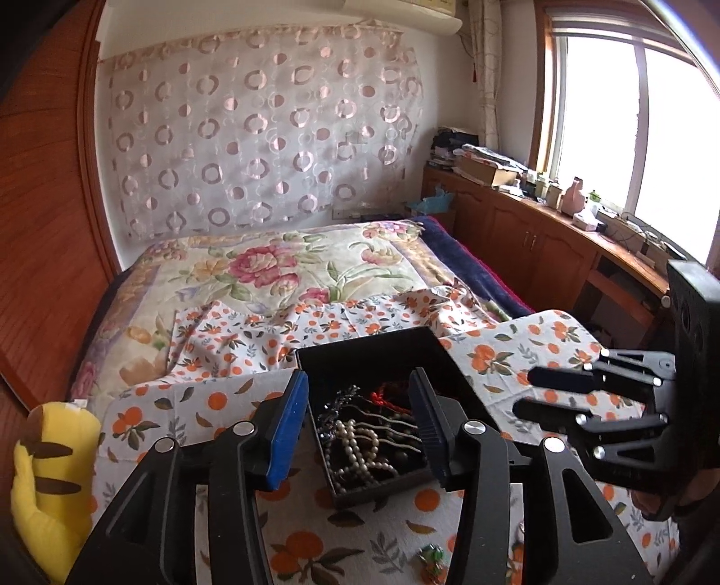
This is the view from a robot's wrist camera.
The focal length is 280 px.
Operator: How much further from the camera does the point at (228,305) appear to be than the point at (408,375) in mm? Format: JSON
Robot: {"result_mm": 533}
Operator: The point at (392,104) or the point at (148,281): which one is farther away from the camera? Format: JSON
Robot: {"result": "point at (392,104)"}
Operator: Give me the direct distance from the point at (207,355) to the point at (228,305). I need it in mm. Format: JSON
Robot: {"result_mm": 249}
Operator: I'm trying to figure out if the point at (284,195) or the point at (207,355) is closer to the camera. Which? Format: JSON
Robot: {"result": "point at (207,355)"}
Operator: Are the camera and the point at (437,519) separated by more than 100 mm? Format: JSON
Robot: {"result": true}
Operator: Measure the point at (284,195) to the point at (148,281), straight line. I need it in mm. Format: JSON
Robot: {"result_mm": 1253}
